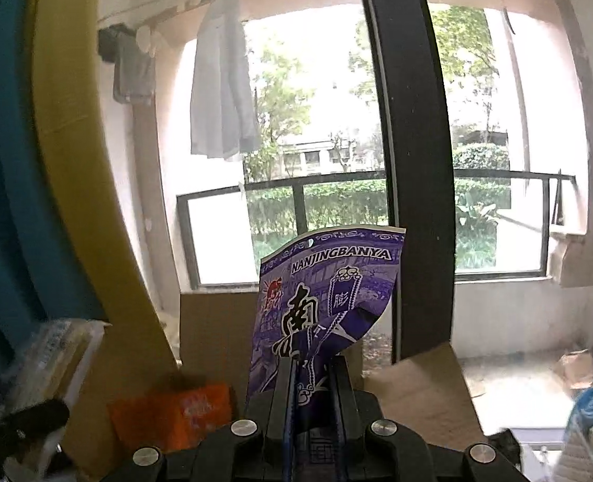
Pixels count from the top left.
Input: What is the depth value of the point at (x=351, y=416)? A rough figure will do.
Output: Its depth is about 8 cm.
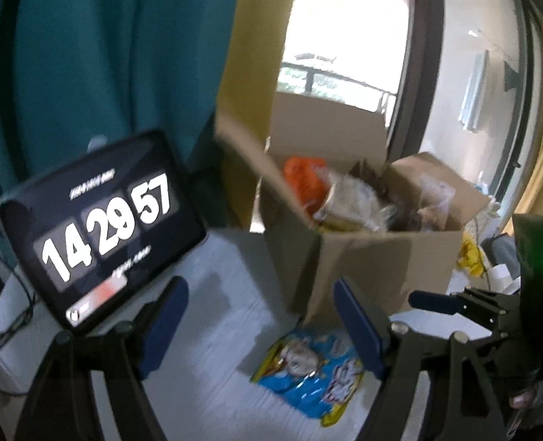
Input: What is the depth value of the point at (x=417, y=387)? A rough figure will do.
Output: Its depth is about 19 cm.
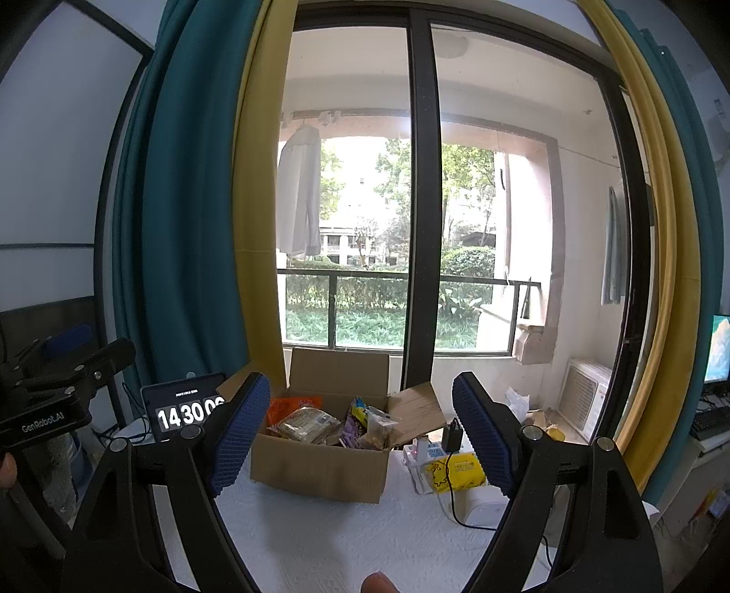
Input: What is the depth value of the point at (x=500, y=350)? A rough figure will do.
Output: Its depth is about 223 cm.
